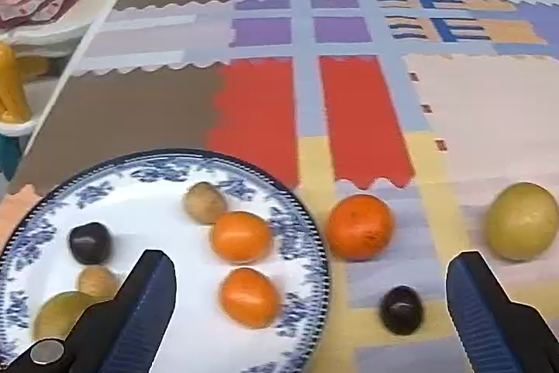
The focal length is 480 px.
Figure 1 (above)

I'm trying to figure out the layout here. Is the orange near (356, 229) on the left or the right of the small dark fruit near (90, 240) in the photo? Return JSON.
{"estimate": "right"}
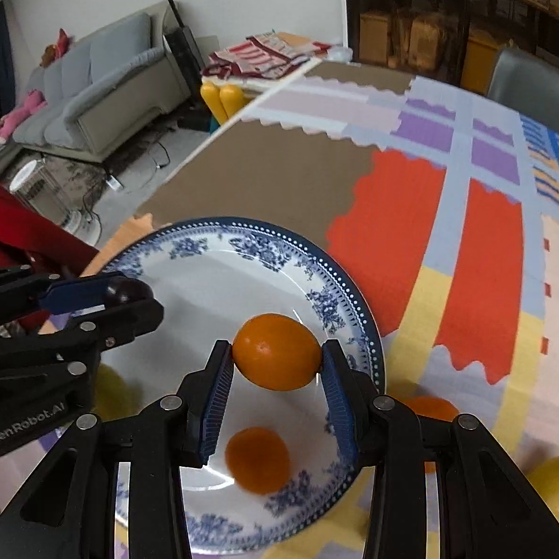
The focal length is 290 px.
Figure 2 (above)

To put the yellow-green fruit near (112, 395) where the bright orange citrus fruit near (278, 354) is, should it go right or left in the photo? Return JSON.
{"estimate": "right"}
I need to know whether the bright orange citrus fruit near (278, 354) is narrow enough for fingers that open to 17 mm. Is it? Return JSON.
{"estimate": false}
